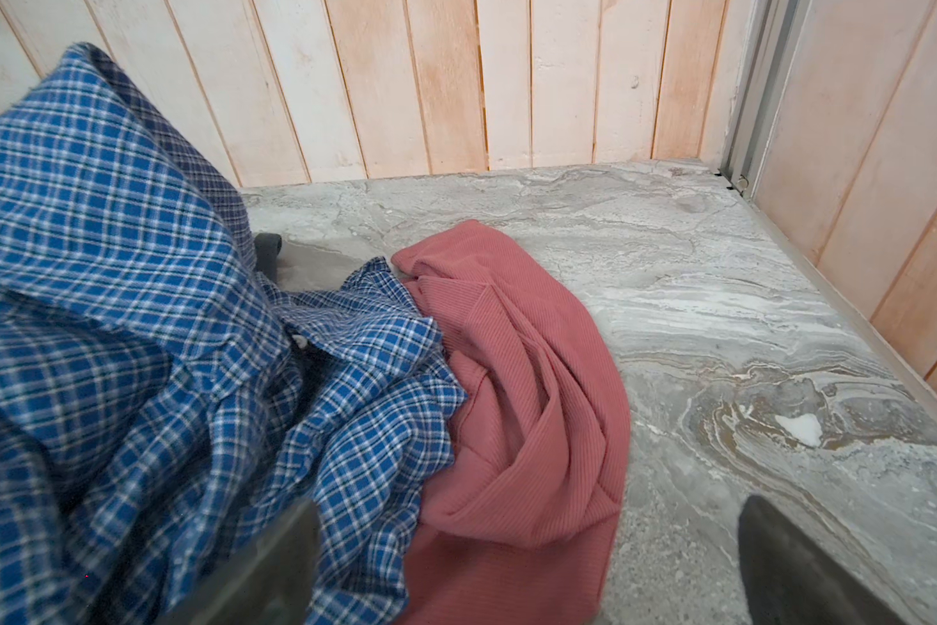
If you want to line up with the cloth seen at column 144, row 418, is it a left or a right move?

Left

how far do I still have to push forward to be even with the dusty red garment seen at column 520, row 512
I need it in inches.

Around 1.7 in

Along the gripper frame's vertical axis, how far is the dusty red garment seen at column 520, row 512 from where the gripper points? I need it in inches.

Down 2.3 in

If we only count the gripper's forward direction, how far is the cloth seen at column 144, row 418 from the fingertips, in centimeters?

Around 4.0 cm

